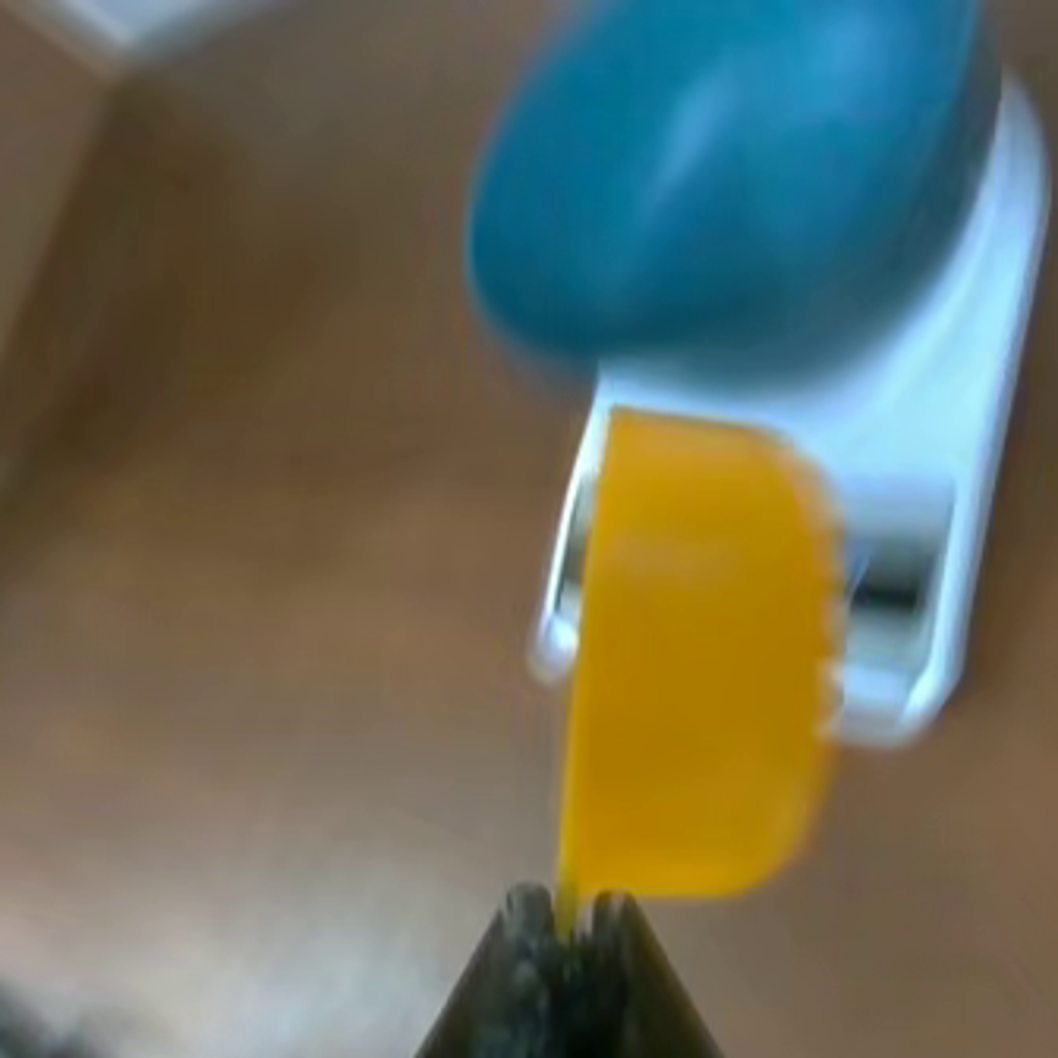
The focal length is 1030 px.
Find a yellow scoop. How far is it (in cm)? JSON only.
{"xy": [700, 694], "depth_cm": 10.3}
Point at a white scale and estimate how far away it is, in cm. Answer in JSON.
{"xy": [895, 423], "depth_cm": 31.9}
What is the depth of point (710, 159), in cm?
37.1
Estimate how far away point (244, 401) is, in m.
0.593
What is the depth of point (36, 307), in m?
0.833
